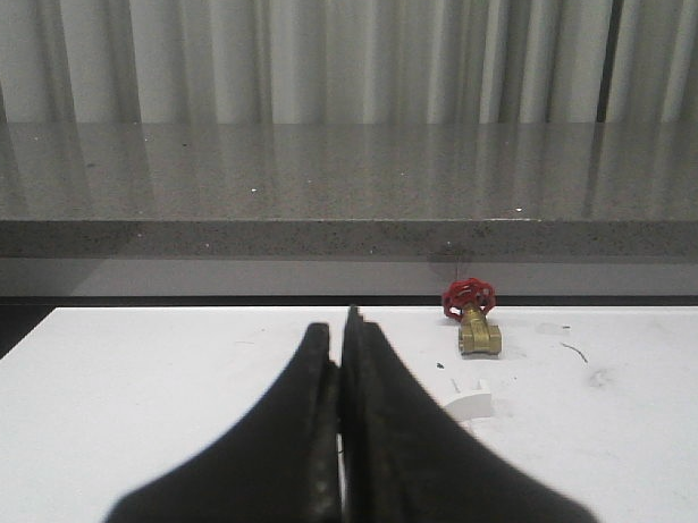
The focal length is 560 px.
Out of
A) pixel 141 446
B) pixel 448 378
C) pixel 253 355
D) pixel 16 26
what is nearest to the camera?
pixel 141 446

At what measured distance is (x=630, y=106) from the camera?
3.798 feet

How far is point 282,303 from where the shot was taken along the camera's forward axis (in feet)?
1.953

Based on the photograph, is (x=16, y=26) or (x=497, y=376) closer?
(x=497, y=376)

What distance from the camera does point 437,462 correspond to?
0.232ft

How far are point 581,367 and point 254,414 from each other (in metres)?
0.454

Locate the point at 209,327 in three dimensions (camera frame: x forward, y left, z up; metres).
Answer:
(0.550, 0.137, -0.064)

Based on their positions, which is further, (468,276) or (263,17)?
(263,17)

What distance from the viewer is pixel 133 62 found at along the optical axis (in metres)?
1.112

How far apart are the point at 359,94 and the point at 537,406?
0.855 meters

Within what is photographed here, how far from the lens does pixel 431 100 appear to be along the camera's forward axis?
1133 millimetres

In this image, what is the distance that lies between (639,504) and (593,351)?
0.178 m

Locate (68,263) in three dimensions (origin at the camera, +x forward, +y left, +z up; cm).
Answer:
(58.2, 29.1, -0.2)

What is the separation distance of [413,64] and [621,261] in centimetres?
71.1

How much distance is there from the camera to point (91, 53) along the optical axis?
3.552ft

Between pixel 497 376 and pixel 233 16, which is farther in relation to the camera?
pixel 233 16

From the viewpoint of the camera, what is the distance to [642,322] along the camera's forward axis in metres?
0.553

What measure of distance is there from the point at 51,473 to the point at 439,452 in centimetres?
37.9

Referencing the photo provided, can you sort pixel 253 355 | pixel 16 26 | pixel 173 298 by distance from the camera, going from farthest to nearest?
pixel 16 26
pixel 173 298
pixel 253 355

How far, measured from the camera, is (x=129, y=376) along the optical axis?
47.3 centimetres

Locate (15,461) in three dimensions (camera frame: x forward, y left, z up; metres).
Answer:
(0.382, 0.224, -0.134)

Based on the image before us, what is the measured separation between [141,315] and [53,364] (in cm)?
9.9

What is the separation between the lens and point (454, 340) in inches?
20.52
